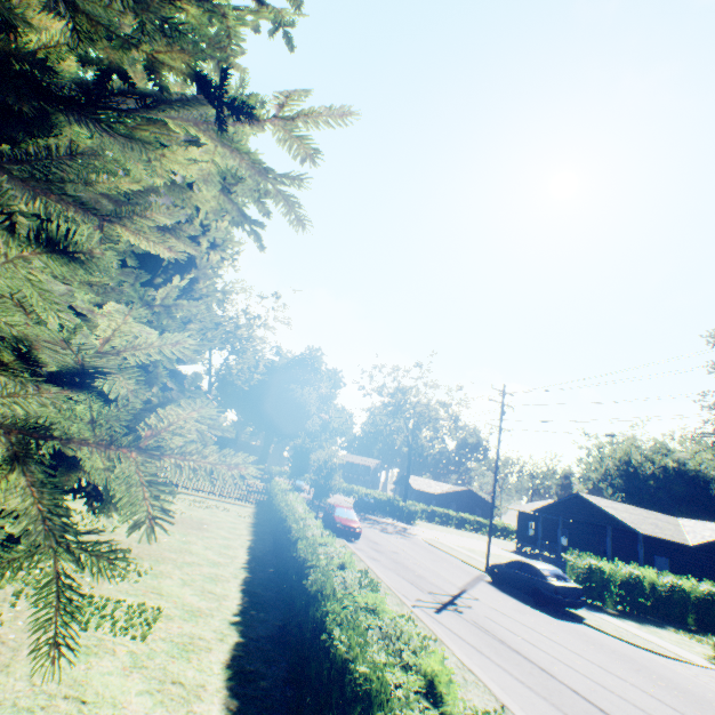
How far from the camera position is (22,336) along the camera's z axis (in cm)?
211

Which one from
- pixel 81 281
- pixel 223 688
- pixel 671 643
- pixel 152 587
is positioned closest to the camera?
pixel 81 281

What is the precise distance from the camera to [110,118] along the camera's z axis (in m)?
3.00

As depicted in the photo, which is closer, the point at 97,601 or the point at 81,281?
the point at 81,281

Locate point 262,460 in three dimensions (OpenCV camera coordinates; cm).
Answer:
(-1860, 2006, 7106)

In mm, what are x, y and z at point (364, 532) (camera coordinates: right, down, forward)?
(522, 12996, 27241)

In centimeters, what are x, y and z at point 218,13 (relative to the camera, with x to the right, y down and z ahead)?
(-105, -260, 272)

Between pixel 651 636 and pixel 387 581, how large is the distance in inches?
457

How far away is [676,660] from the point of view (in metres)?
13.2

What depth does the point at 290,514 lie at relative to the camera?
13.9 meters

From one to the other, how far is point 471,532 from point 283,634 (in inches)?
2143

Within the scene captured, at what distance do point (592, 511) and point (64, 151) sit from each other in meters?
37.8

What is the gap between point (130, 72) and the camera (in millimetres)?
4330

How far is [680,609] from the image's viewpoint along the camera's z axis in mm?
21023

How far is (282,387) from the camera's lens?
66.7 metres

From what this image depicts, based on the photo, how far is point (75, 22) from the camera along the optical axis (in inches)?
93.7

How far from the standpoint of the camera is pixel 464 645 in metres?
9.90

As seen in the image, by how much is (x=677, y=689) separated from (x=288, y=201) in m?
16.1

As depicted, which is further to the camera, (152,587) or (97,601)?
(152,587)

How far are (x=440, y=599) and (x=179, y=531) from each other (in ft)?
34.5

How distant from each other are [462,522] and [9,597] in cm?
5940

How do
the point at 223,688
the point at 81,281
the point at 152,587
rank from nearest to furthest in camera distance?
1. the point at 81,281
2. the point at 223,688
3. the point at 152,587

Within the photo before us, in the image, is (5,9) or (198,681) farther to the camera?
(198,681)
